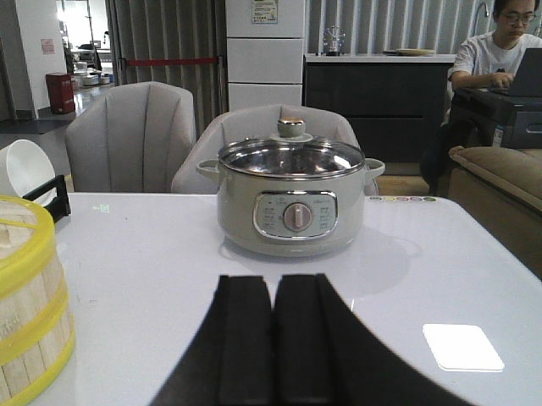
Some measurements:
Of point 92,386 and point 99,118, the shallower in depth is point 92,386.
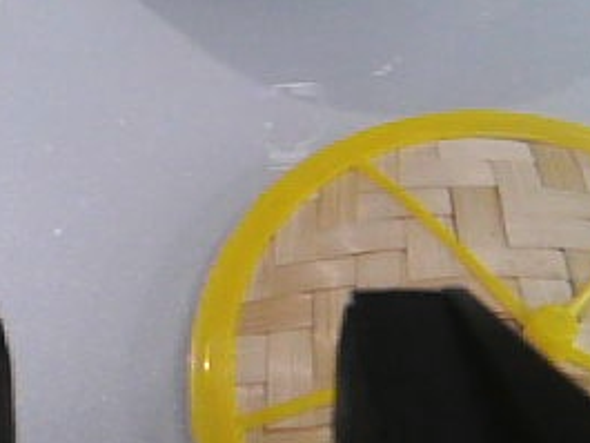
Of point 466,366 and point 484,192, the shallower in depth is point 466,366.
